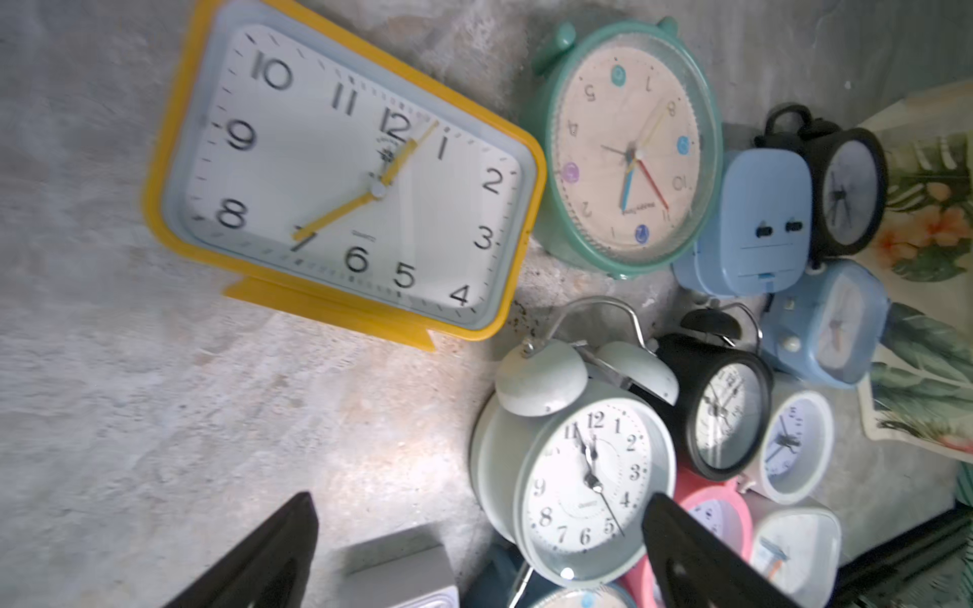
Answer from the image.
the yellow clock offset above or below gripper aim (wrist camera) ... Up by 6.9 cm
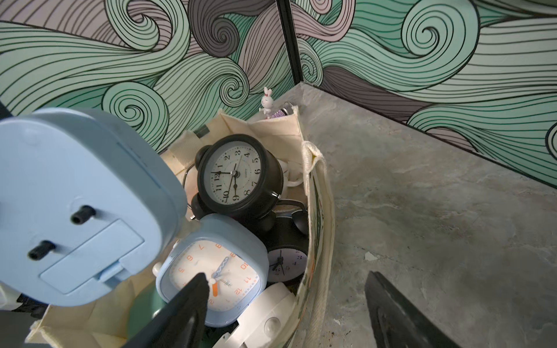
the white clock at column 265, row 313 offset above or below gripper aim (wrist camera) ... Down by 9.2 cm
